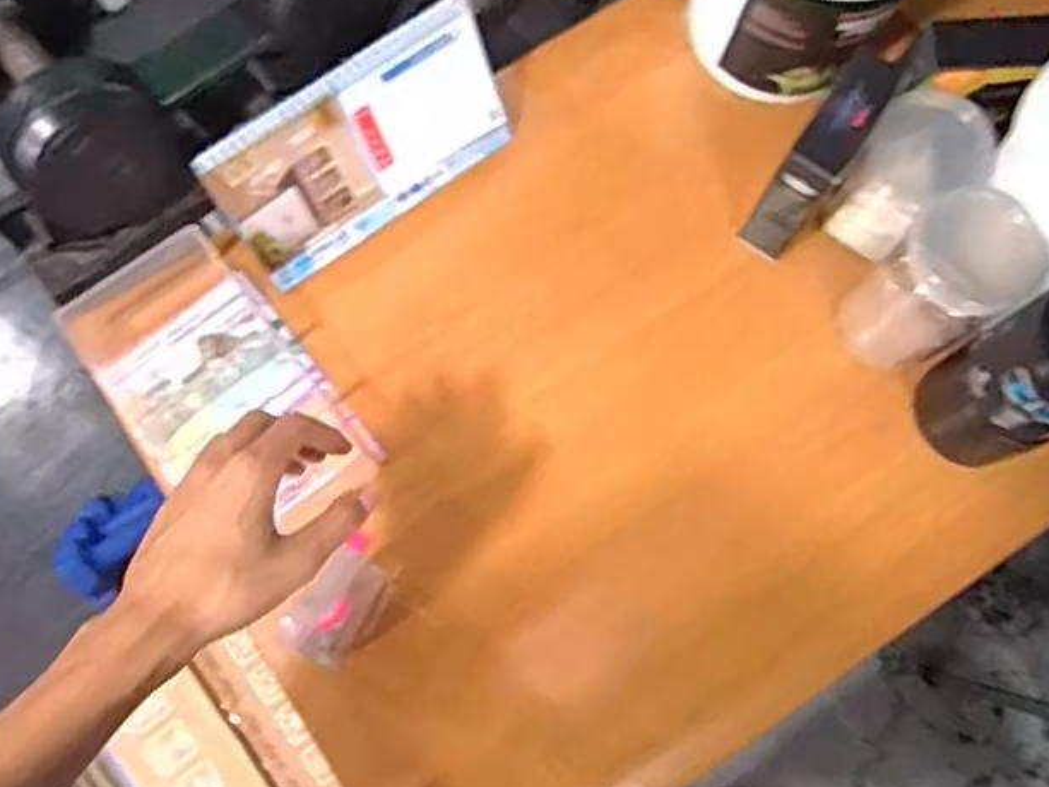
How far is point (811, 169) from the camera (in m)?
0.771
